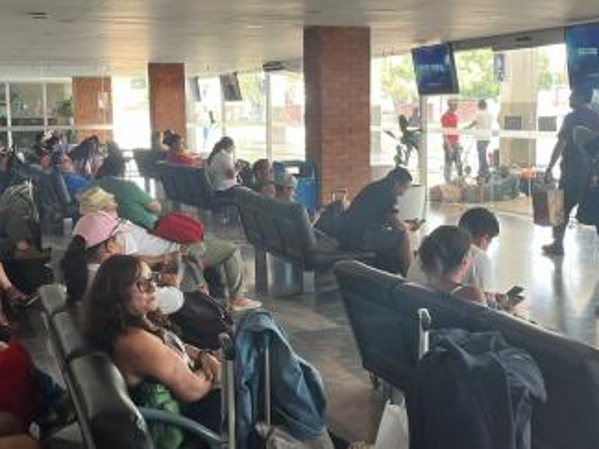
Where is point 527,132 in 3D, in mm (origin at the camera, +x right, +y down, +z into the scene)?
(3621, -1466, 14254)

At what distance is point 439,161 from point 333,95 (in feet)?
16.0

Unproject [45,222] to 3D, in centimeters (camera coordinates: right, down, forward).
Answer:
(-335, -3, 1191)

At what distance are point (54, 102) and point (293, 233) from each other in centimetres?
2629

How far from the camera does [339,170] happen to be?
1275 centimetres

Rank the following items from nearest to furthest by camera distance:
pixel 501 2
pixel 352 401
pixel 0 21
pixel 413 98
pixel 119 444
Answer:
pixel 119 444
pixel 352 401
pixel 501 2
pixel 0 21
pixel 413 98

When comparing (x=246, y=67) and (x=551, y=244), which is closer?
(x=551, y=244)

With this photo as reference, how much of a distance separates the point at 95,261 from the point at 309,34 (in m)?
7.54

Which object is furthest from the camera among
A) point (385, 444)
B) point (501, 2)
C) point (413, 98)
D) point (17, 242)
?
point (413, 98)

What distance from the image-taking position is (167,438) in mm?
3292

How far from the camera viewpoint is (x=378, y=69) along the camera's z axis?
20480 millimetres

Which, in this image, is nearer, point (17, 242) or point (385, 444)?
point (385, 444)

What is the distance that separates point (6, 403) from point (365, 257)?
4.03m

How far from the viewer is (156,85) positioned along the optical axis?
70.3 ft

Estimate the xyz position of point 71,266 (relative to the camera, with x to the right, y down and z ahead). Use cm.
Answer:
(-120, 22, 474)

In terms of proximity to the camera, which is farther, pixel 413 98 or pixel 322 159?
pixel 413 98

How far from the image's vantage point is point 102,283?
345 centimetres

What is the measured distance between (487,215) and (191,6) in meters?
5.72

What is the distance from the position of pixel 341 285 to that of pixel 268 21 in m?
7.41

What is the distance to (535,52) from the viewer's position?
15.6 m

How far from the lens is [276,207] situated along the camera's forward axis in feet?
24.1

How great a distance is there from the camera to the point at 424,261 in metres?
4.43

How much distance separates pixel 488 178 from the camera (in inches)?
605
